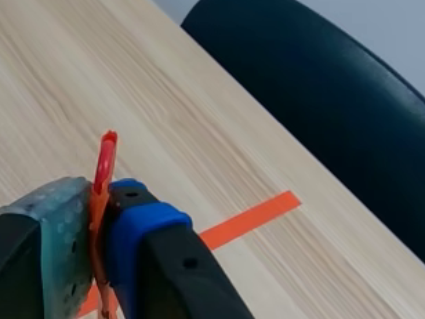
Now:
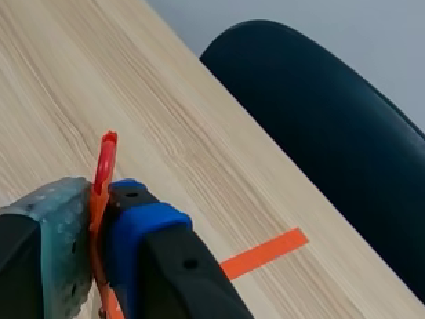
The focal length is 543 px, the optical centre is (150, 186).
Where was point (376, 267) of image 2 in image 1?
[372, 227]
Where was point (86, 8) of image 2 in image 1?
out of view
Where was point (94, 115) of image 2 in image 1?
[73, 85]
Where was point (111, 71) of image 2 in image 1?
[88, 39]
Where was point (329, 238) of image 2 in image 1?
[322, 200]
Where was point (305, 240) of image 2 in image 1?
[298, 203]
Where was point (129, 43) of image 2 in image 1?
[106, 11]
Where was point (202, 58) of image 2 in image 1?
[183, 25]
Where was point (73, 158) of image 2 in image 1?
[52, 128]
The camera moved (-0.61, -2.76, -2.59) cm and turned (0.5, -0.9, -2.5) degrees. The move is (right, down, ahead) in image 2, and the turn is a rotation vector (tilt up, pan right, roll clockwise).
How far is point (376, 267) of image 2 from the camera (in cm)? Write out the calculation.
Match in image 1: (372, 227)
Lens distortion: small
With the camera's turn undone = (372, 227) rotated by (-0.5, 0.9, 2.5) degrees = (380, 242)
Parallax in y = 242 - 267 = -25 px
Pixels from centre = 242 - 186 = 56 px
Depth = (focal length * move down - pixels from centre * move ahead) / parallax = (543 * (-2.76) - 56 * (-2.59)) / (-25) = (-1498.68 - (-145.04)) / (-25) = -1353.64 / (-25) = 54.1 cm
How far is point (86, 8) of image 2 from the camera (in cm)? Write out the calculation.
Match in image 1: out of view, so can't triangulate
Estimated depth ≈ 73.1 cm
